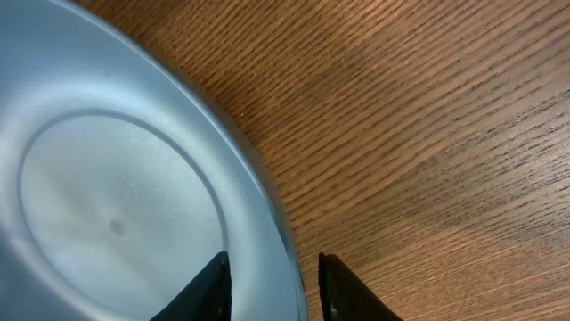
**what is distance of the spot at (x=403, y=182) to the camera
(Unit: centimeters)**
11.3 cm.

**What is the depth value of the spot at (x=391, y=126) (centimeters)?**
10.7 cm.

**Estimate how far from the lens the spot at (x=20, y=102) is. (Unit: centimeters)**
13.2 cm.

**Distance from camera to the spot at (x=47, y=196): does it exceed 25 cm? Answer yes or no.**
No.

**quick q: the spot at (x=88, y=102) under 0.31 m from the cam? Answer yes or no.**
Yes.

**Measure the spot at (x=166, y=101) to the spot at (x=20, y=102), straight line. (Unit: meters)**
0.076 m.

